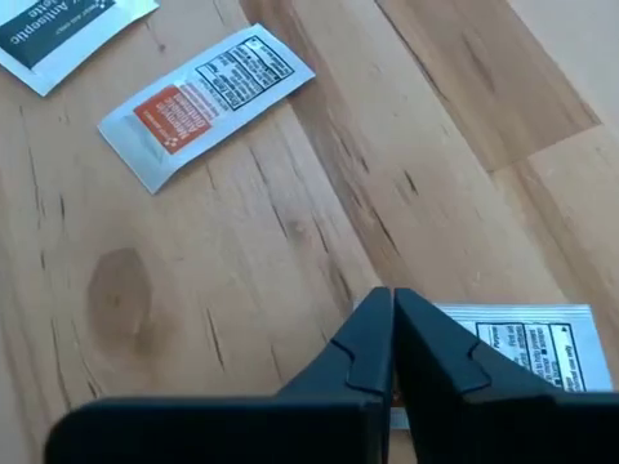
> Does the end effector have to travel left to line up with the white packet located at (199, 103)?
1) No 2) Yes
2)
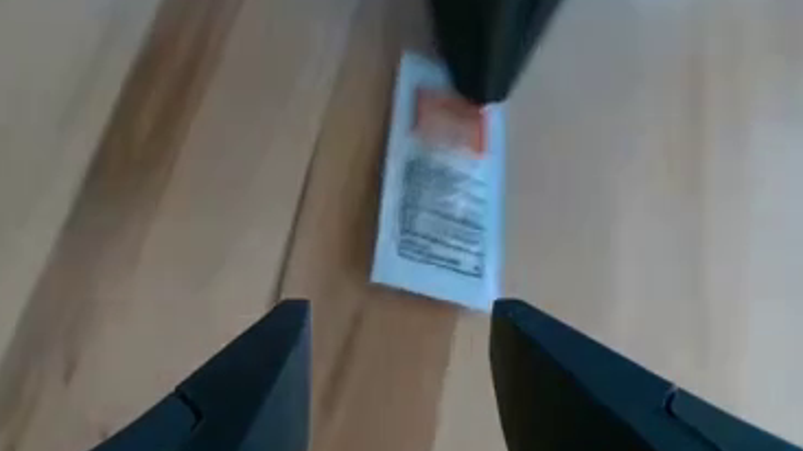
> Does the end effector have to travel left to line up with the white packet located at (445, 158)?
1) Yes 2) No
2)
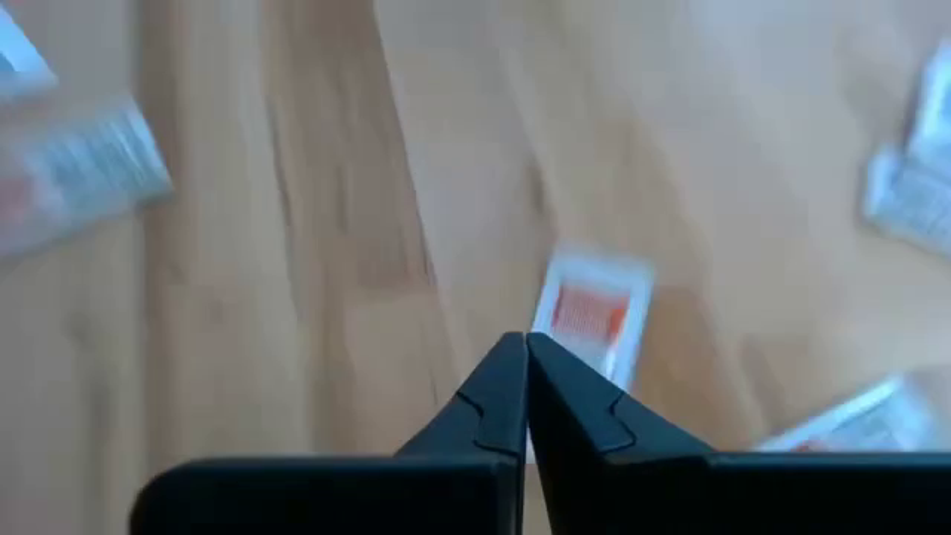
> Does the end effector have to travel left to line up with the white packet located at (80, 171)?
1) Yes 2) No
1)
